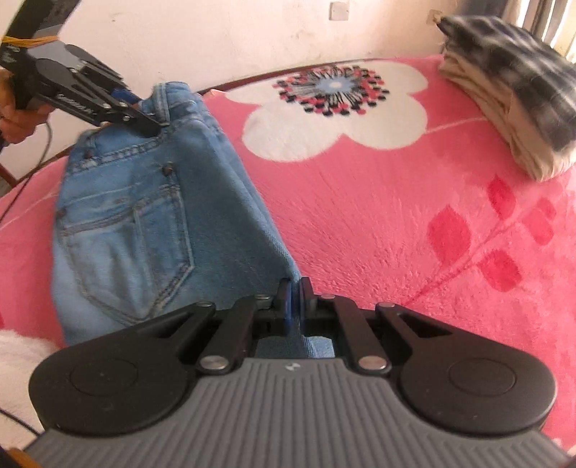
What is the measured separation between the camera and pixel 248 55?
88.7cm

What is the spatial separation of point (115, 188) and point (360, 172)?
230 mm

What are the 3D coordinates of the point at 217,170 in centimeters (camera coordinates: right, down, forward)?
(-5.9, -4.6, 19.6)

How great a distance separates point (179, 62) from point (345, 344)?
1.082 meters

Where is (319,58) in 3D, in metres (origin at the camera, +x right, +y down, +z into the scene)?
(0.109, -0.749, 1.001)

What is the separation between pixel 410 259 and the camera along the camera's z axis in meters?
0.190

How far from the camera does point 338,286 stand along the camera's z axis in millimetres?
183

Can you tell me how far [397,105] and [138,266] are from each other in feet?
0.993

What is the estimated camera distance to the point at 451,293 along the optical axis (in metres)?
0.177

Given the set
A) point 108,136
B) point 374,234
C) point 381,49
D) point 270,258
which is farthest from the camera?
point 381,49

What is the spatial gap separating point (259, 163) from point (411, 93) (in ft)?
0.690

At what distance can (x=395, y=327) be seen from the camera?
7.7 cm

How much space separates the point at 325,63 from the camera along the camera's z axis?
102.7 centimetres

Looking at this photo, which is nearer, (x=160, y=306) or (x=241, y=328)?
(x=241, y=328)

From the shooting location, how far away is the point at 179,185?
208mm

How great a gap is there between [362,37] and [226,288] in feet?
4.046

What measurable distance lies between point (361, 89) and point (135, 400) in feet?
1.099

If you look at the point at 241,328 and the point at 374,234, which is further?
the point at 374,234

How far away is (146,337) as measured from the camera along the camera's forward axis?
2.58 inches

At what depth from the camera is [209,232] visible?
0.189 meters

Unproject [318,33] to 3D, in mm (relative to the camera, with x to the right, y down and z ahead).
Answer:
(98, -807, 884)

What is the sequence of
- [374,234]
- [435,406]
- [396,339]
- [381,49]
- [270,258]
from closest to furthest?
[435,406] < [396,339] < [270,258] < [374,234] < [381,49]

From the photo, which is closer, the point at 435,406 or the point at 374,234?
the point at 435,406
